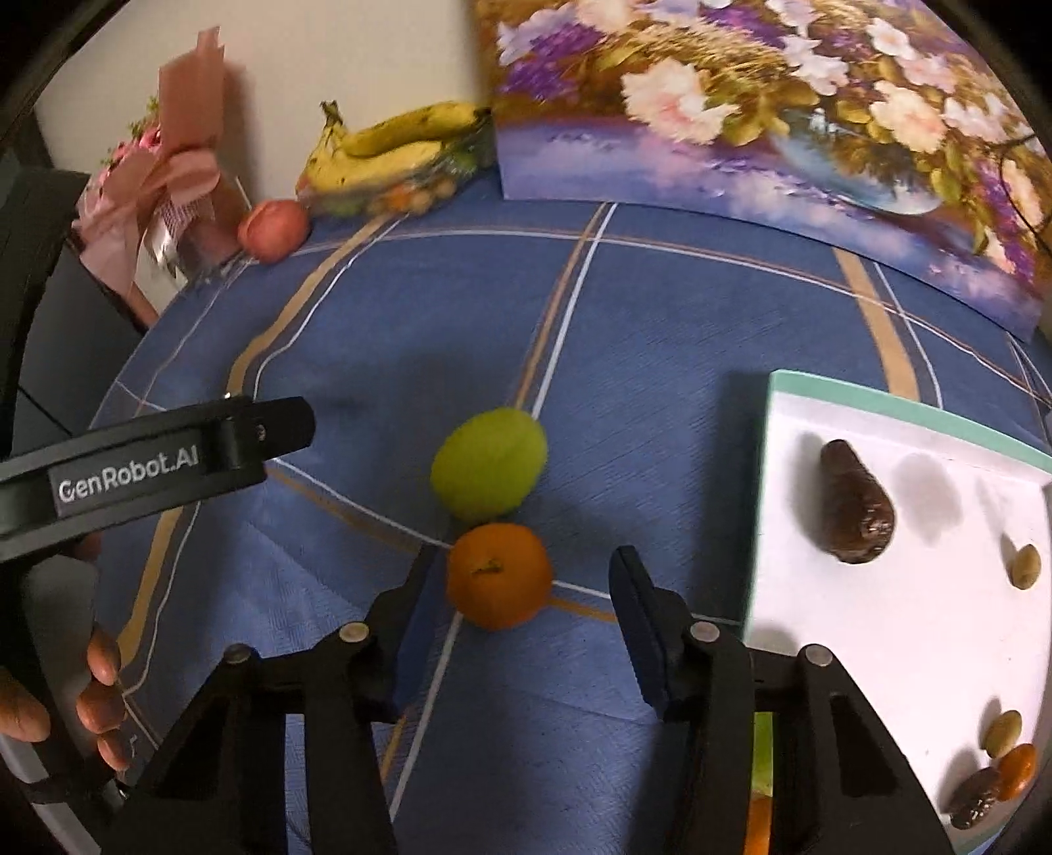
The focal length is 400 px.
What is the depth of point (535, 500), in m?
0.168
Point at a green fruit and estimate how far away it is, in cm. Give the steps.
Position in the image: (487, 467)
Endpoints: (446, 508), (534, 420)
Apparent size = sqrt((534 - 446)^2 + (508 - 420)^2) = 124 px
Actual size ≈ 4.7 cm
Depth = focal length * actual size / apparent size = 400 * 4.7 / 124 = 15.2 cm
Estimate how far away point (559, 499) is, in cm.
16.6
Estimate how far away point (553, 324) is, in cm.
21.4
